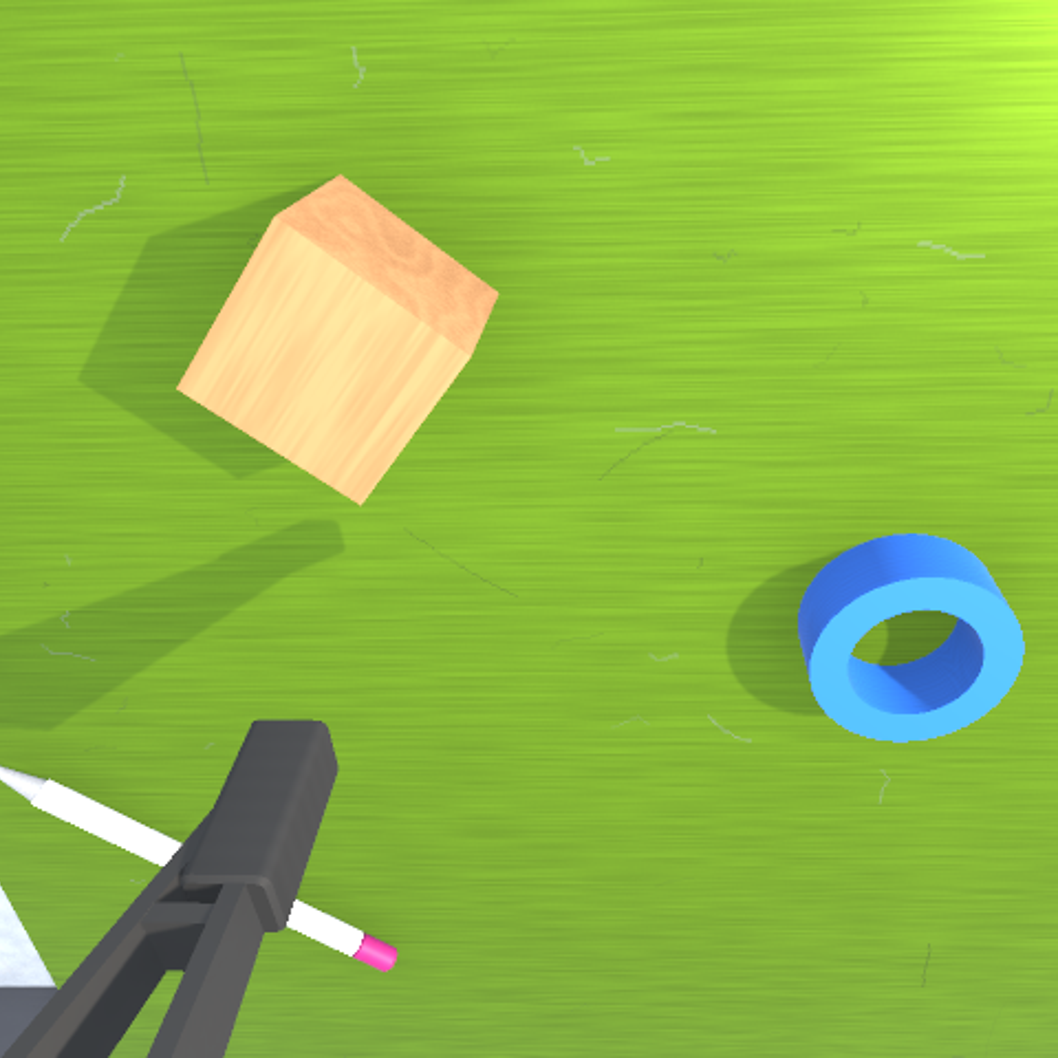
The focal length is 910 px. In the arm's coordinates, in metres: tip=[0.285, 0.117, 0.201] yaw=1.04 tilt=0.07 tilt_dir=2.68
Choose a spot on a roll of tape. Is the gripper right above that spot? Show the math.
Roll of tape: at (929, 679)
Spot straight below the gripper: (675, 346)
Error right in the picture ≈ 0.066 m
Error up in the picture ≈ -0.085 m
Picture right, in the arm's axes = (cos(yaw), sin(yaw)) = (cos(1.04), sin(1.04)) = (0.506, 0.862)
Picture up, in the arm's axes = (-sin(yaw), cos(yaw)) = (-0.862, 0.506)
Move = error right × picture right + error up × picture up = 0.066 × (0.506, 0.862) + (-0.085) × (-0.862, 0.506) = (0.107, 0.014) m
Target = tip + move = (0.285, 0.117) + (0.107, 0.014) = (0.392, 0.131) m
Distance to move = √(0.107² + 0.014²) = 0.108 m
Lined up (within 0.02 m)? 0.108 ≥ 0.02, so no
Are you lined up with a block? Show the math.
Block: at (340, 338)
Spot straight below the gripper: (675, 346)
Error right in the picture ≈ -0.061 m
Error up in the picture ≈ 0.015 m
Picture right, in the arm's axes = (cos(yaw), sin(yaw)) = (cos(1.04), sin(1.04)) = (0.506, 0.862)
Picture up, in the arm's axes = (-sin(yaw), cos(yaw)) = (-0.862, 0.506)
Move = error right × picture right + error up × picture up = -0.061 × (0.506, 0.862) + 0.015 × (-0.862, 0.506) = (-0.044, -0.045) m
Target = tip + move = (0.285, 0.117) + (-0.044, -0.045) = (0.241, 0.072) m
Distance to move = √((-0.044)² + (-0.045)²) = 0.063 m
Lined up (within 0.02 m)? 0.063 ≥ 0.02, so no
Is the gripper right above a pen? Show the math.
Pen: at (166, 845)
Spot straight below the gripper: (675, 346)
Error right in the picture ≈ -0.152 m
Error up in the picture ≈ -0.158 m
Picture right, in the arm's axes = (cos(yaw), sin(yaw)) = (cos(1.04), sin(1.04)) = (0.506, 0.862)
Picture up, in the arm's axes = (-sin(yaw), cos(yaw)) = (-0.862, 0.506)
Move = error right × picture right + error up × picture up = -0.152 × (0.506, 0.862) + (-0.158) × (-0.862, 0.506) = (0.059, -0.211) m
Target = tip + move = (0.285, 0.117) + (0.059, -0.211) = (0.344, -0.094) m
Distance to move = √(0.059² + (-0.211)²) = 0.219 m
Lined up (within 0.02 m)? 0.219 ≥ 0.02, so no
